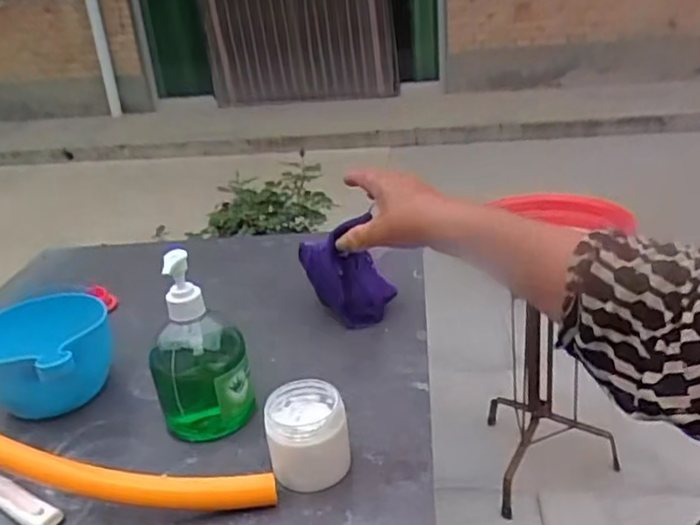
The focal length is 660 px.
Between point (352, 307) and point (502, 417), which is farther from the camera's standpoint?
point (502, 417)

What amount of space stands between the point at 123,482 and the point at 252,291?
0.41m

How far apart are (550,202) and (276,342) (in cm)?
123.0

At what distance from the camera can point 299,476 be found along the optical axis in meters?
0.51

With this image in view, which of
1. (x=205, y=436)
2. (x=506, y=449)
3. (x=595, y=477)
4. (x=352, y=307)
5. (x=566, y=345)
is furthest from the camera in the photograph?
(x=506, y=449)

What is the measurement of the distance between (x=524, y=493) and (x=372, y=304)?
1.18 metres

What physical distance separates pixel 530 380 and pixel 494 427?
12.80 inches

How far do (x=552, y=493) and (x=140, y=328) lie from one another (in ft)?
4.40

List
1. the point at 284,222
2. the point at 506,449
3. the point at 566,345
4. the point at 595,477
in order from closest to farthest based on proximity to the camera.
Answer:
the point at 566,345, the point at 284,222, the point at 595,477, the point at 506,449

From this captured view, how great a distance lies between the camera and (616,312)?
445 mm

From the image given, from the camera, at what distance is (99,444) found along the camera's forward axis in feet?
2.01

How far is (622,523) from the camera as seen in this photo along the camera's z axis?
1.70 m

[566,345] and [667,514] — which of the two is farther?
[667,514]

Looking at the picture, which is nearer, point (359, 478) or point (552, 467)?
point (359, 478)

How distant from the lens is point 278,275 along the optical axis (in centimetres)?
92.6

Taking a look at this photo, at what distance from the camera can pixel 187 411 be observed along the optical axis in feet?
2.01

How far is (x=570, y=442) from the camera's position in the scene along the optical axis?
1772 mm

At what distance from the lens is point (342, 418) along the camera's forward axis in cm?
51.9

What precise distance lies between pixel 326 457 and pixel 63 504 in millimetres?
218

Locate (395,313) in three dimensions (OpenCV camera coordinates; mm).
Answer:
(54, 60, 778)

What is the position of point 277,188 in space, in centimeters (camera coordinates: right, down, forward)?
(-19.2, -19.8, 176.4)

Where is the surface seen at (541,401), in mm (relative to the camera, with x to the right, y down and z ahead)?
(512, 372, 1768)

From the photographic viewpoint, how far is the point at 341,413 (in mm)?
520
